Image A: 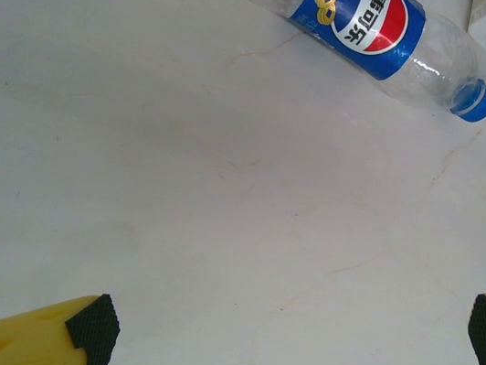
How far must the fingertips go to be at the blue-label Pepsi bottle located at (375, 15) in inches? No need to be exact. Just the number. 7
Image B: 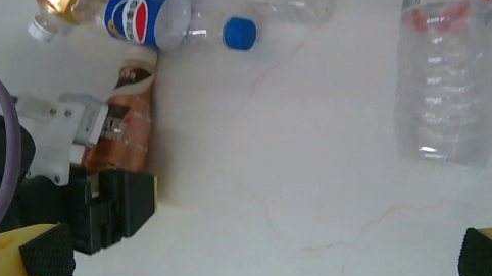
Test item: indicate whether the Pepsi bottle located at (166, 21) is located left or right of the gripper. left
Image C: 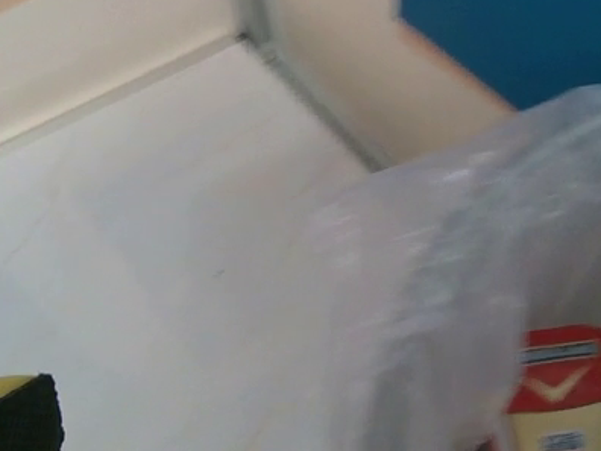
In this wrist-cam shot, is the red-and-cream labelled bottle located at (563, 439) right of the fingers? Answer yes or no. yes
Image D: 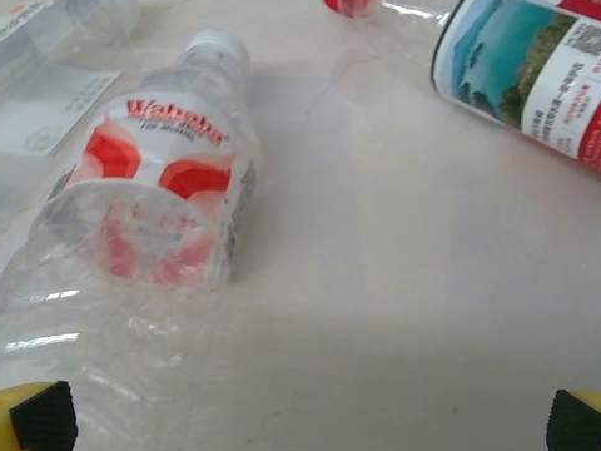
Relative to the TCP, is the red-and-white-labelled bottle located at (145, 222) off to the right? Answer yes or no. no
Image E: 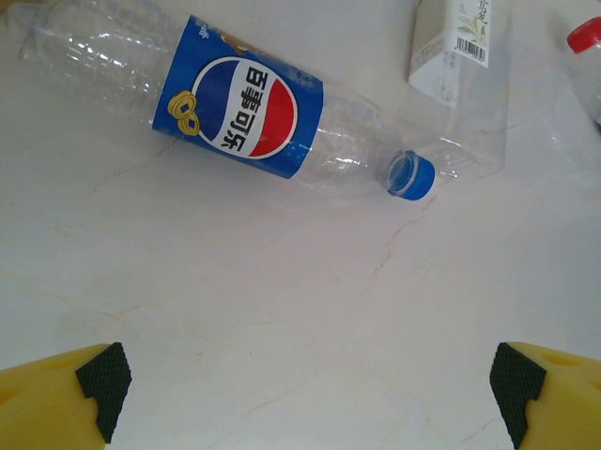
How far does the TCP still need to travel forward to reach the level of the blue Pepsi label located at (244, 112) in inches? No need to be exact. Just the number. 5
